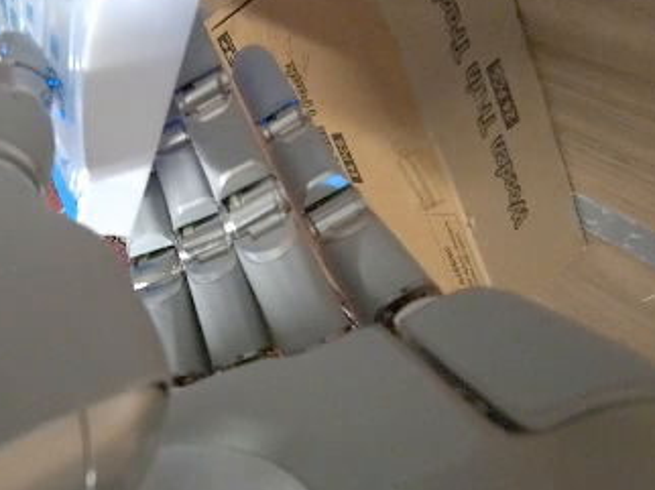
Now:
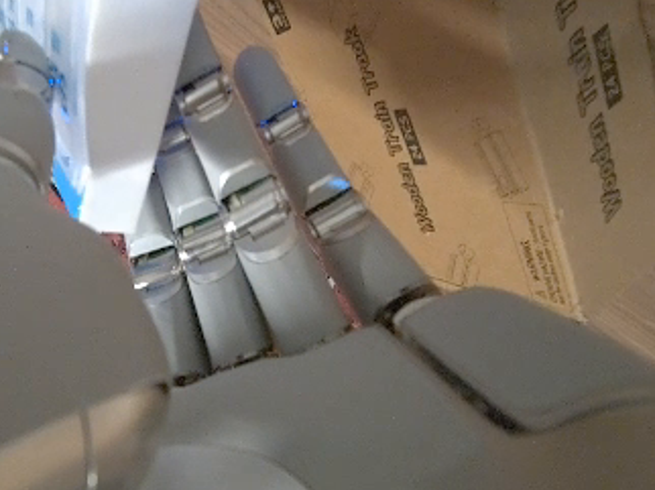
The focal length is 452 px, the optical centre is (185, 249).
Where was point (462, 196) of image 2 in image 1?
[394, 209]
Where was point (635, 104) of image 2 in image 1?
[532, 126]
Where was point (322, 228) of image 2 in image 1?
moved
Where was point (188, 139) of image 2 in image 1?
moved
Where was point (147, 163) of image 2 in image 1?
moved
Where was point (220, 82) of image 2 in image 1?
on the gripper
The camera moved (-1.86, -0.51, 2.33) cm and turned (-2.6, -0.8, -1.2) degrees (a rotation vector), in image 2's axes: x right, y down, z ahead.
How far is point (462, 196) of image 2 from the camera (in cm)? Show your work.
Match in image 1: (394, 209)
Lens distortion: small
Without the rotation = (394, 209) rotated by (2.6, 0.8, 1.2) degrees = (404, 192)
Disparity in x = 404 - 462 = -58 px
Pixels from centre = 404 - 185 = 219 px
Depth = (focal length × move right - pixels from centre × move ahead) / disparity = (452 × (-1.86) - 219 × 2.33) / (-58) = (-840.72 - 510.27) / (-58) = -1350.99 / (-58) = 23.3 cm
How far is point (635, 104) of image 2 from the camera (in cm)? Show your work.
Match in image 1: (532, 126)
Lens distortion: small, but non-square pixels can throw off triangulation
Depth by eye ≈ 19.4 cm
